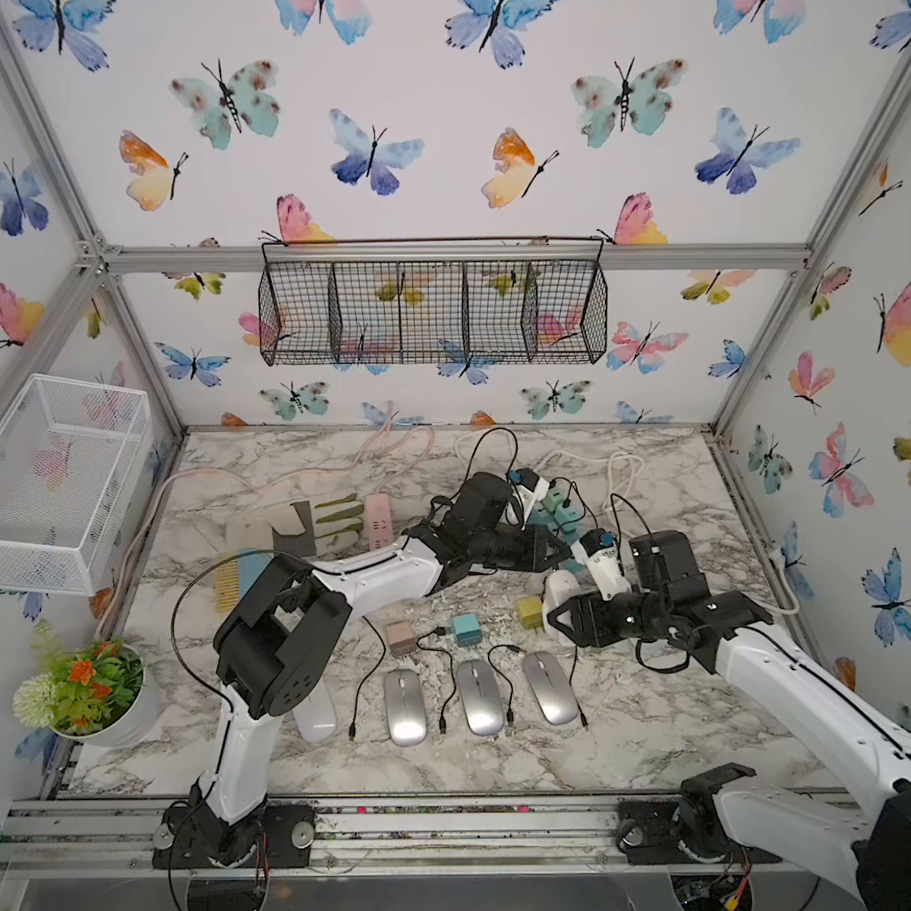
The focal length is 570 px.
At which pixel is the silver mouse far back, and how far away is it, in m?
(553, 694), 0.861 m
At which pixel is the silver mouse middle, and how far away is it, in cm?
(477, 687), 85.8 cm
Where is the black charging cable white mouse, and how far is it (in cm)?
(382, 653), 91.7 cm
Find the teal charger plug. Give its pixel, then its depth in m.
(468, 629), 0.918 m
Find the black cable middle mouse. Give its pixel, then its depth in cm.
(519, 648), 91.8 cm
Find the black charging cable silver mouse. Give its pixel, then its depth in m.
(440, 630), 0.942 m
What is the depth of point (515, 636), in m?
0.939
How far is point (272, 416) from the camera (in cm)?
125.5
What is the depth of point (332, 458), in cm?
118.8
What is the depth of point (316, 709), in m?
0.847
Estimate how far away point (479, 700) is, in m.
0.853
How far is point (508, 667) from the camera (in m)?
0.905
